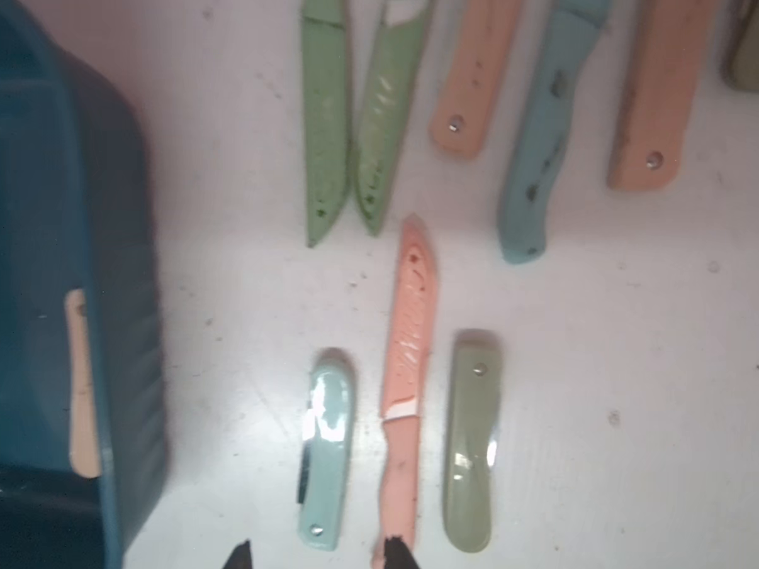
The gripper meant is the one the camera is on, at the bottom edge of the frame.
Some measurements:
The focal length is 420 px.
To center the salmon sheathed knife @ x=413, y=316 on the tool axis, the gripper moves 0.038 metres right and 0.004 metres up.
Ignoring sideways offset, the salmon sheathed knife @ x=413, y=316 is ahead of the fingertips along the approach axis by 0.115 metres.
